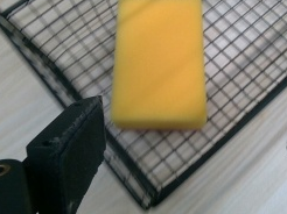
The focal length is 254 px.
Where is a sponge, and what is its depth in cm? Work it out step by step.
Location: (160, 59)
Opposite edges: (114, 62), (203, 62)
Span in pixels = 203 − 114 = 89 px
True span ≈ 6.6 cm
Depth = focal length × true span ÷ span in pixels = 254 × 6.6 ÷ 89 = 18.8 cm
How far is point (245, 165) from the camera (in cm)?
20.1
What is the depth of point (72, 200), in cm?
6.9
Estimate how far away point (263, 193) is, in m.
0.20
